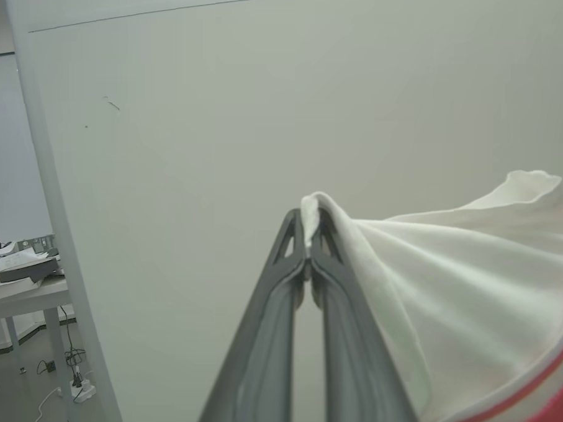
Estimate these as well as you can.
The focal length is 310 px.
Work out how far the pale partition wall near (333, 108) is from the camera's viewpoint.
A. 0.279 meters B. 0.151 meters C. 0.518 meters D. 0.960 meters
C.
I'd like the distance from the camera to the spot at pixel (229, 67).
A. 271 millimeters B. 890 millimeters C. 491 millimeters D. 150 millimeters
C.
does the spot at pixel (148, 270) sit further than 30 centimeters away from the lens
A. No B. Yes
B.
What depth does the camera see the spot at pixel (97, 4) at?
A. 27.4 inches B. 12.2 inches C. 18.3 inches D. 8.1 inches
C.
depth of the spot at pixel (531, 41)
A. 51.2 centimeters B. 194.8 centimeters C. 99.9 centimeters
A.
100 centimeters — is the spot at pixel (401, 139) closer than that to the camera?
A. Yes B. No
A.
